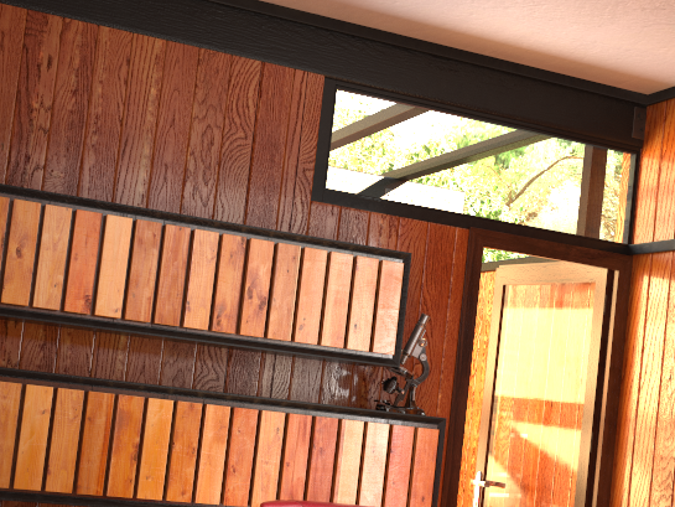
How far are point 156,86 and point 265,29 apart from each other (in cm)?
46

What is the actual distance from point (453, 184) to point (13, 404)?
74.4 inches

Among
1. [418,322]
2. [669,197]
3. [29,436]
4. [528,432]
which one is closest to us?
[29,436]

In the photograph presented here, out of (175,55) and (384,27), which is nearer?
(175,55)

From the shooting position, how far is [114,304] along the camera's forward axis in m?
3.31

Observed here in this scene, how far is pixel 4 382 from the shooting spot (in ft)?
10.3

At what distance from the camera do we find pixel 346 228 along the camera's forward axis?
4.00 m

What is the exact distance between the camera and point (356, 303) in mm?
3641

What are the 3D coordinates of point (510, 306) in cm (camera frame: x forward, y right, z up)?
(497, 77, -24)

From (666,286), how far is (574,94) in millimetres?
830

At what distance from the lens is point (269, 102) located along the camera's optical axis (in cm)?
391

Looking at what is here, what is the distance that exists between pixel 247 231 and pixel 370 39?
977 mm

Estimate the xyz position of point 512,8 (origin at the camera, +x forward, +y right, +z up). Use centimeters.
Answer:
(377, 57, 81)

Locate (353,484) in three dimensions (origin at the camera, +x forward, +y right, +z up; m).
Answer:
(3.59, 0.05, -0.76)

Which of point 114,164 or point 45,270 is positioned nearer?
point 45,270

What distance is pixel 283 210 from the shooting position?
3.90 m

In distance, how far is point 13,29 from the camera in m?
3.56

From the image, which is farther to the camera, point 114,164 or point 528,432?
point 528,432

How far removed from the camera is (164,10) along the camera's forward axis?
3.78m

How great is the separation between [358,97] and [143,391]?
4.62ft

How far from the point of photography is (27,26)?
358 centimetres

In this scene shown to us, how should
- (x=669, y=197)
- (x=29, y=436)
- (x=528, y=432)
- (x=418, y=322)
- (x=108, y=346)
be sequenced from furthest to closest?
(x=528, y=432) > (x=669, y=197) > (x=418, y=322) > (x=108, y=346) > (x=29, y=436)

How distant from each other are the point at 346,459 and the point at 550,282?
1.58 meters
